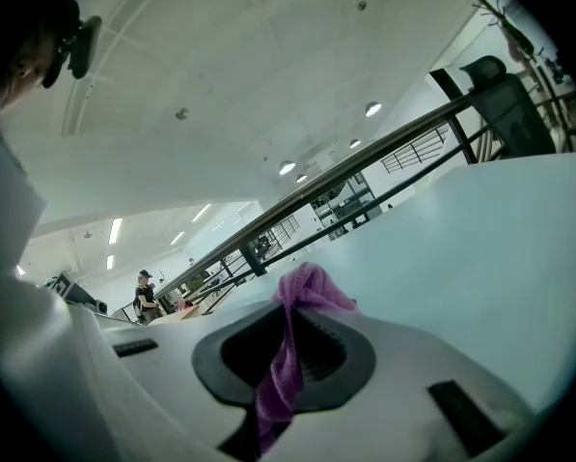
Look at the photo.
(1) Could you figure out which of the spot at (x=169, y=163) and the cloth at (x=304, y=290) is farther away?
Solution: the spot at (x=169, y=163)
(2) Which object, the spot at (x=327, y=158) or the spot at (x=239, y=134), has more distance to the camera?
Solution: the spot at (x=327, y=158)
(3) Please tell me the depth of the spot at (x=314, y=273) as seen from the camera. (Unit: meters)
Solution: roughly 0.11 m
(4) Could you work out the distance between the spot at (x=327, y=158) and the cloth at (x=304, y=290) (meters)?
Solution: roughly 6.63 m
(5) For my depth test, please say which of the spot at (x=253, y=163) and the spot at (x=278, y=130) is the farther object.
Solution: the spot at (x=253, y=163)
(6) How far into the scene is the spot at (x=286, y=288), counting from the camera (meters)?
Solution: roughly 0.11 m
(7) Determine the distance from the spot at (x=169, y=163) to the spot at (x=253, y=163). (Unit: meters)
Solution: roughly 2.53 m
